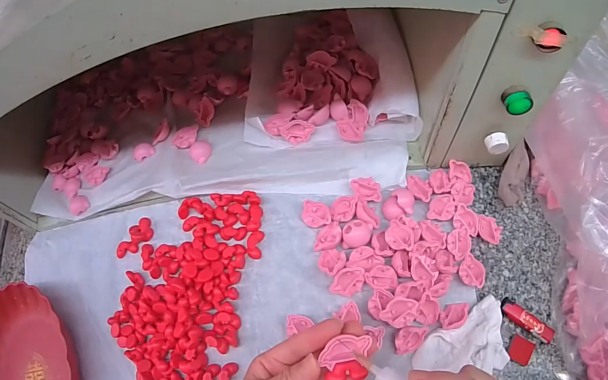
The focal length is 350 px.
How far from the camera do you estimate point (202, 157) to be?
1.355 ft

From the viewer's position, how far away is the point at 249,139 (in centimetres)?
41.4

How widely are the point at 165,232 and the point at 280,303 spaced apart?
6.58 inches

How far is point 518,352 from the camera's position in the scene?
0.949ft

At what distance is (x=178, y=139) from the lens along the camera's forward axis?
16.64 inches

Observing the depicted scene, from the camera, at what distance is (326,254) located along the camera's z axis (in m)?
0.359

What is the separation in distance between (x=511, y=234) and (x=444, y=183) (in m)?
0.101

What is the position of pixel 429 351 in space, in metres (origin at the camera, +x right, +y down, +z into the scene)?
(0.124, 0.156, 0.305)

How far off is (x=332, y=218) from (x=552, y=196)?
28.0cm

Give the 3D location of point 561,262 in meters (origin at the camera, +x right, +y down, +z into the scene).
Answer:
(0.307, 0.071, 0.333)

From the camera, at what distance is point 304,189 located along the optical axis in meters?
0.403

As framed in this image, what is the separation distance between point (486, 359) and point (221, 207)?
0.332 meters

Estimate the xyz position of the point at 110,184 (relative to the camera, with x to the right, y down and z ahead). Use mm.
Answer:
(-258, -21, 423)

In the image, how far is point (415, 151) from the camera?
1.317ft

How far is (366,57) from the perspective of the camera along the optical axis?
0.435 meters

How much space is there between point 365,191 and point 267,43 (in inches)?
10.30

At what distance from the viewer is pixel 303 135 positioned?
0.409 meters
